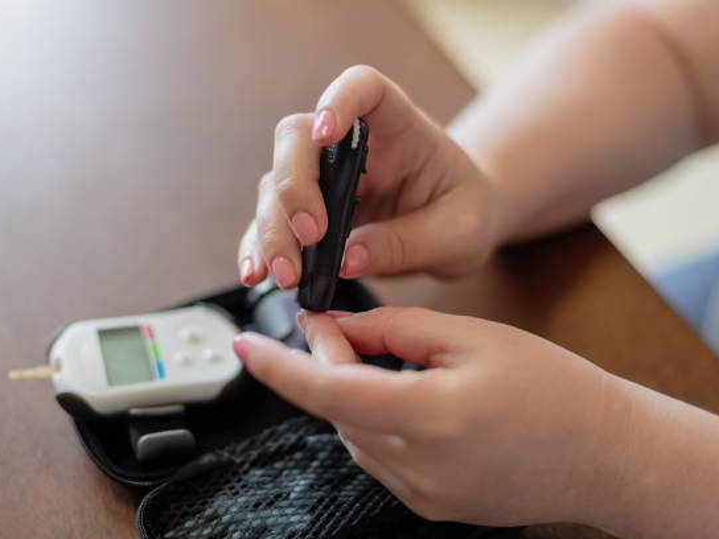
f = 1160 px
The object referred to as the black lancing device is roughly 9 centimeters long.
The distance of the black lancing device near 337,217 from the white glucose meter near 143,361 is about 13 centimeters.
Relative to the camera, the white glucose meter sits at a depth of 59 centimeters.
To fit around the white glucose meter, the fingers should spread 5 centimeters.
